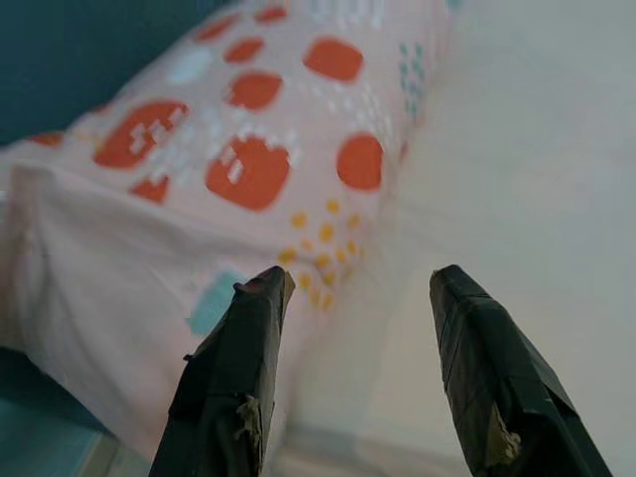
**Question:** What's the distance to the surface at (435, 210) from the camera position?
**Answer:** 43.3 cm

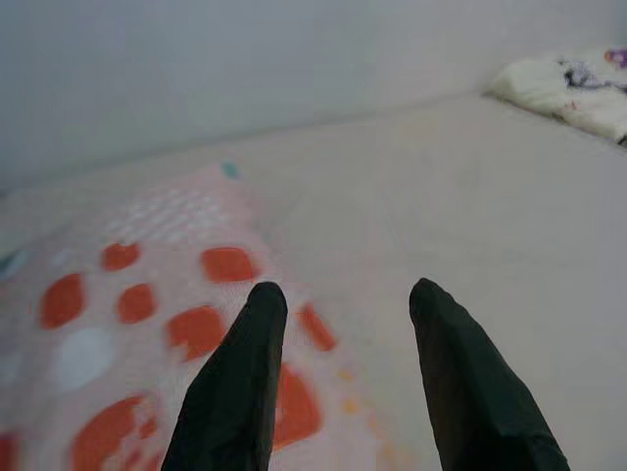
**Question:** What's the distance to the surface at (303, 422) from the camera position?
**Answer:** 29.2 cm

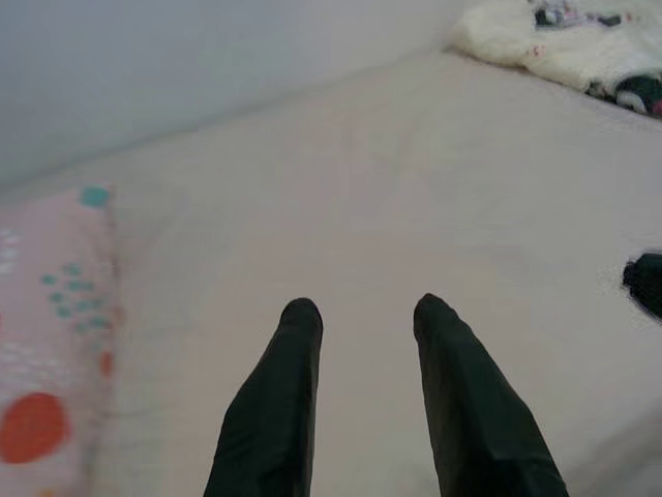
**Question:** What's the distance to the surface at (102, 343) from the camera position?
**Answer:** 43.6 cm

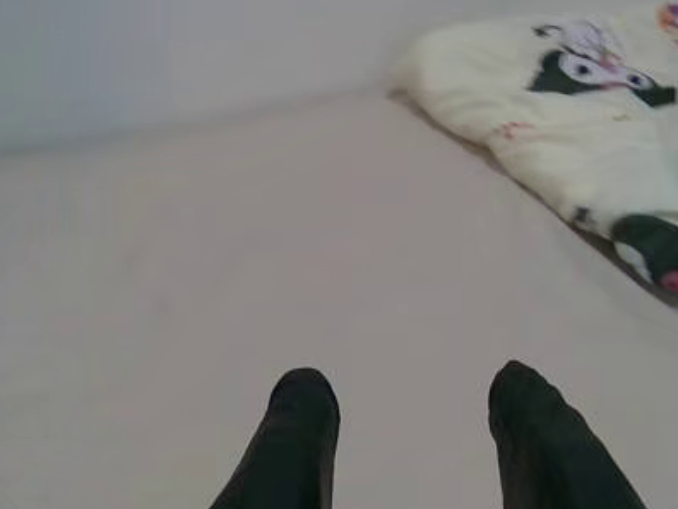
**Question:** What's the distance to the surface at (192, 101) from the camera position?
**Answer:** 91.9 cm

